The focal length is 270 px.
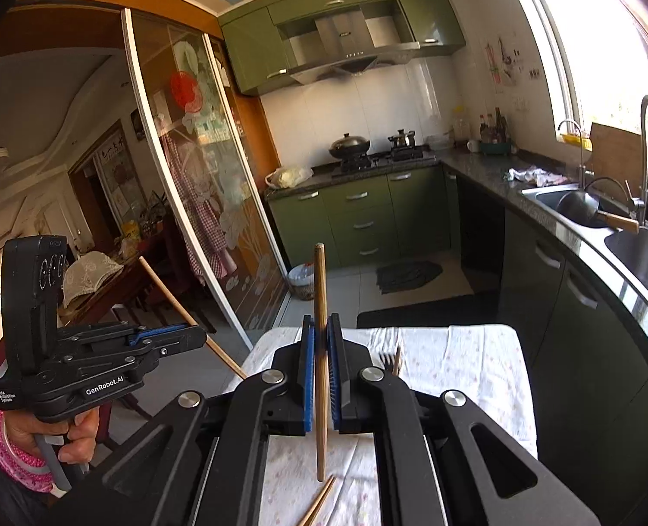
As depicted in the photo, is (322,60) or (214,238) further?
(322,60)

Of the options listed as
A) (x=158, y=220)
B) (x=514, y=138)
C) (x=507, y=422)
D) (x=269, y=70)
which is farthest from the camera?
(x=158, y=220)

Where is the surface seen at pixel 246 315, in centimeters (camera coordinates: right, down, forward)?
(-44.0, 30.0, 145.0)

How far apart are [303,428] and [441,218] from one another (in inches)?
77.07

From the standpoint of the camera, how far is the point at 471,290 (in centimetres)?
151.0

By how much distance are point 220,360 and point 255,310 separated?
1.572 ft

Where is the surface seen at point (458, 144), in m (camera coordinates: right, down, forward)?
(1.130, -0.990, 1.862)

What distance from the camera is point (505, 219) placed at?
0.831 metres

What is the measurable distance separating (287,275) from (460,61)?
231.1 cm

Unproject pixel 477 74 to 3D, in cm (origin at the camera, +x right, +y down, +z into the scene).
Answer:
(115.1, -139.3, 134.9)

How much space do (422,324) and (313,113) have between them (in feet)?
6.073

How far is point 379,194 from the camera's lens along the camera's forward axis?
1768 mm

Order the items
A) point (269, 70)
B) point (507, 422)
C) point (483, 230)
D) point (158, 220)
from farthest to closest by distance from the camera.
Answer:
point (158, 220)
point (269, 70)
point (483, 230)
point (507, 422)

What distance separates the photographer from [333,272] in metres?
2.153

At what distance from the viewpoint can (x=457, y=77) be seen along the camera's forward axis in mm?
1628

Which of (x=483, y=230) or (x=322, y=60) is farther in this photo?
(x=322, y=60)

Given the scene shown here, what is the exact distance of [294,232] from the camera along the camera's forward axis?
6.587ft

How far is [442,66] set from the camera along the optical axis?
5.373 feet

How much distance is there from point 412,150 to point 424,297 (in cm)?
107.0

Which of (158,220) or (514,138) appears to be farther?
(158,220)

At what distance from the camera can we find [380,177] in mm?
1698

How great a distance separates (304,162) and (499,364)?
7.256 ft

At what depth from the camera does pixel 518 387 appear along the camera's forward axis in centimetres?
32.1
